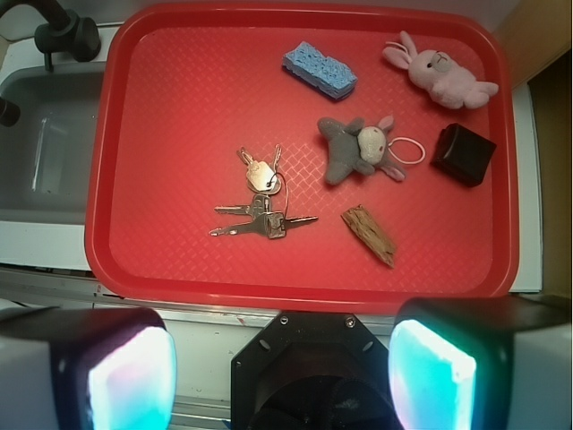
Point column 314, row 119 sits 30 cm from the camera.
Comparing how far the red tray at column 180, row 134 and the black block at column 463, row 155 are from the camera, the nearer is the black block.
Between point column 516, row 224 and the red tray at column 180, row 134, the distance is 34 cm.
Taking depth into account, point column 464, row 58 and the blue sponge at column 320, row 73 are 16 cm apart.
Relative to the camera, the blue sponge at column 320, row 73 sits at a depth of 28 cm.
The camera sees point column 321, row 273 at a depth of 28 cm.
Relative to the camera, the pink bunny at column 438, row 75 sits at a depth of 26 cm.
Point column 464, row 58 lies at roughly 29 cm from the camera.
